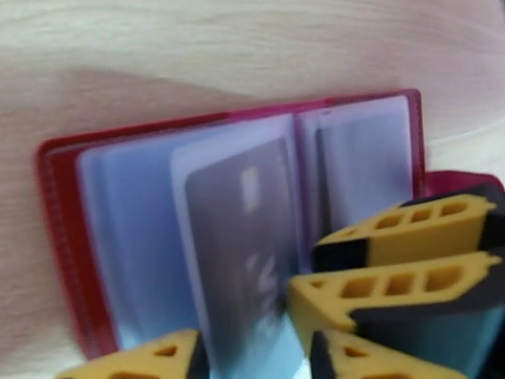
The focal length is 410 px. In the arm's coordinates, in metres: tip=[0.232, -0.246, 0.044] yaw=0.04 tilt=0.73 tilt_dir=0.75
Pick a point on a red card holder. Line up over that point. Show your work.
Red card holder: pixel (56, 156)
Spot straight below the gripper: (238, 329)
Error right in the picture ≈ -0.040 m
Error up in the picture ≈ 0.046 m
Picture right, in the arm's axes = (cos(yaw), sin(yaw)) = (cos(0.04), sin(0.04)) = (0.999, 0.040)
Picture up, in the arm's axes = (-sin(yaw), cos(yaw)) = (-0.040, 0.999)
Move = error right × picture right + error up × picture up = -0.040 × (0.999, 0.040) + 0.046 × (-0.040, 0.999) = (-0.042, 0.044) m
Goal = tip + move = (0.232, -0.246) + (-0.042, 0.044) = (0.190, -0.202) m
Length of the move = √((-0.042)² + 0.044²) = 0.061 m
Lined up before moving (within 0.02 m)? 0.061 ≥ 0.02, so no
